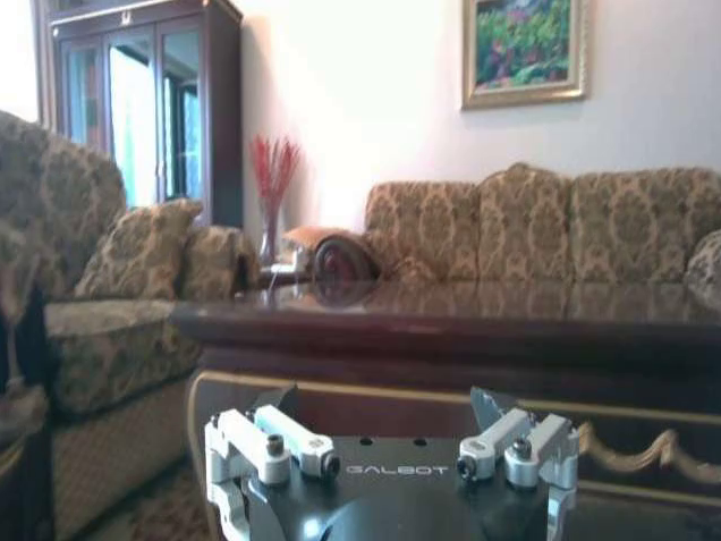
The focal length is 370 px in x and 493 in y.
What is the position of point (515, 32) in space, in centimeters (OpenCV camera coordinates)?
(106.9, -123.7, 252.6)

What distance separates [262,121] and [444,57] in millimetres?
1517

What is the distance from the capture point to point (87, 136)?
306.2 cm

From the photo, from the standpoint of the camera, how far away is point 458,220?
235.1cm

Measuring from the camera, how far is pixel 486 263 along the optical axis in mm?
2270

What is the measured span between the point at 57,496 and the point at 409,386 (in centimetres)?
91.6

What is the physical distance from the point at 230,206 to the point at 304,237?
0.917m

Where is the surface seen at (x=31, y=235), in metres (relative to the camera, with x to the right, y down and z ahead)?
(-1.182, -0.094, 1.333)

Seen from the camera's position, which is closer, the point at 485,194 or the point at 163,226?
the point at 163,226

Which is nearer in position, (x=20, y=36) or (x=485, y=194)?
(x=485, y=194)

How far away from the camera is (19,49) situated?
3.048 meters

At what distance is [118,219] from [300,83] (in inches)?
71.45

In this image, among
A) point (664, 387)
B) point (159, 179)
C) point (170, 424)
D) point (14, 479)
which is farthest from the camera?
point (159, 179)

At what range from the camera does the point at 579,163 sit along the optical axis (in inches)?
95.71

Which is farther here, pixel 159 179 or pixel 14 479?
pixel 159 179

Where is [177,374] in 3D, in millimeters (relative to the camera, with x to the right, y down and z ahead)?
(-619, 263, 1248)

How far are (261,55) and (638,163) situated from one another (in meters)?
2.858

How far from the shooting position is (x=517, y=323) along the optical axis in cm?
55.5

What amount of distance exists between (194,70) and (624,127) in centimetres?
305.6

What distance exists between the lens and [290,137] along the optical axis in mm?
3028

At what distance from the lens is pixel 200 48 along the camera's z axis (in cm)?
275.6

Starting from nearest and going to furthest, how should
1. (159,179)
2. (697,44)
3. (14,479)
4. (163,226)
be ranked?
(14,479), (163,226), (697,44), (159,179)

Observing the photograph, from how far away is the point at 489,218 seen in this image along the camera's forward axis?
2.320m
